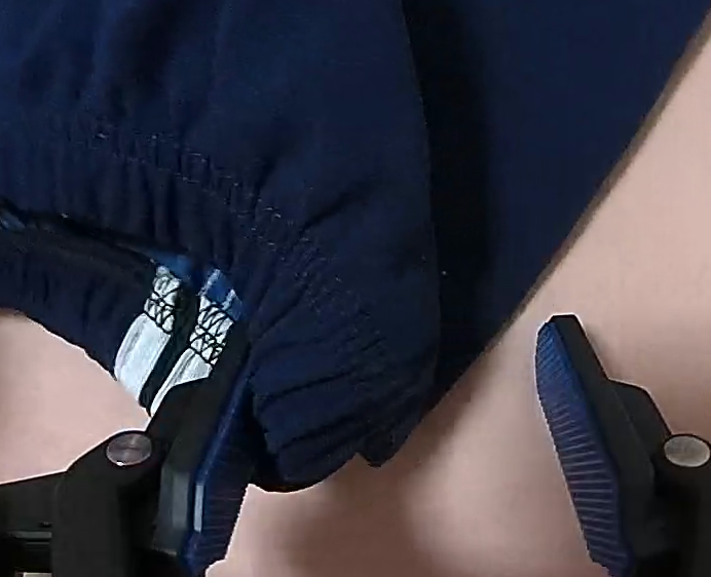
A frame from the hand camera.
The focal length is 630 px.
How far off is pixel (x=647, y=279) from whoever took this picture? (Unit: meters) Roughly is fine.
0.12 m.
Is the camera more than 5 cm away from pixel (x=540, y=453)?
Yes.
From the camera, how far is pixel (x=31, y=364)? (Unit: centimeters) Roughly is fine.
15 cm.
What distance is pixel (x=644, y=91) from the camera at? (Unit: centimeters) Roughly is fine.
12 cm.
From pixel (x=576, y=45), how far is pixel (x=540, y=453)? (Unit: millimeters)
86 mm.
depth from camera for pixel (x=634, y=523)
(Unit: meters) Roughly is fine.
0.07 m.
